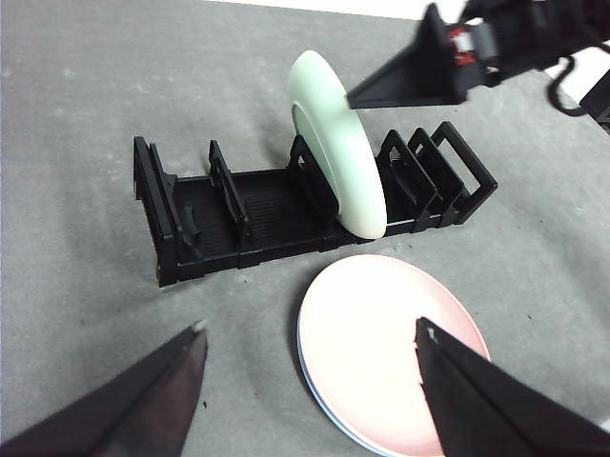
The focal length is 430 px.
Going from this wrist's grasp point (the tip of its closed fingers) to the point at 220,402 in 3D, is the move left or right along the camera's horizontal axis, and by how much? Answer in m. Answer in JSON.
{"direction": "left", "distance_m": 0.077}

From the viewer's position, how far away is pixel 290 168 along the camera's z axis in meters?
0.52

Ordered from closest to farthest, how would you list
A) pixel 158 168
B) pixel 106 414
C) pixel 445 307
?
pixel 106 414, pixel 158 168, pixel 445 307

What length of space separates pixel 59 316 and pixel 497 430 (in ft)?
1.24

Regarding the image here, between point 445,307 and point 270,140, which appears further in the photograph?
point 270,140

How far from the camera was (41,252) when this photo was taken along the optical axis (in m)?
0.39

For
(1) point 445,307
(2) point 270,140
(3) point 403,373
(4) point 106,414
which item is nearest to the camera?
(4) point 106,414

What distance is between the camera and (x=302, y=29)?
77.2cm

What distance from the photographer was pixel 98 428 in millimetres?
73

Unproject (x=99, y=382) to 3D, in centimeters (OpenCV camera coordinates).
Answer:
(-16.8, 12.1, 34.4)

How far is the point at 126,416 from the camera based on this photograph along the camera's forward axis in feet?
0.26

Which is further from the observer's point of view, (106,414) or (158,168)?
(158,168)

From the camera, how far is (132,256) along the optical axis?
41.6 centimetres

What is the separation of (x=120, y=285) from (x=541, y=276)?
0.51m

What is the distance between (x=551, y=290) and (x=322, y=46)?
53.1cm

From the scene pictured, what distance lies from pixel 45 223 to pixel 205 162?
0.590 feet

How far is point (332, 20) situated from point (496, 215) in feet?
1.58

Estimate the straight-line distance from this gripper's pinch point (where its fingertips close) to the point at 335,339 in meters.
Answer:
0.31

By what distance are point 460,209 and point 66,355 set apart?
18.34 inches

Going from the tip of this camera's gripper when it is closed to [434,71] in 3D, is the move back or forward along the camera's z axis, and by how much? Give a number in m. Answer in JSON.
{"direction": "forward", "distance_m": 0.189}

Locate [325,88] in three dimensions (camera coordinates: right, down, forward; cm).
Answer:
(1.1, -11.5, 35.2)

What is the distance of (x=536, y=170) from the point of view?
2.372ft

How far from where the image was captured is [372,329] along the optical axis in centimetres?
44.4

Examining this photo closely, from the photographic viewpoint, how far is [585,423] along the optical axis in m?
0.07

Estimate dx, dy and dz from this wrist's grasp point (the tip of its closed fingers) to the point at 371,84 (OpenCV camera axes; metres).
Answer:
(0.044, -0.139, 0.204)

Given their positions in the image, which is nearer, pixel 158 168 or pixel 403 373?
pixel 158 168

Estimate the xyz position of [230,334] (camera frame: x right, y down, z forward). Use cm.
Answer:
(-7.5, 9.8, 40.0)
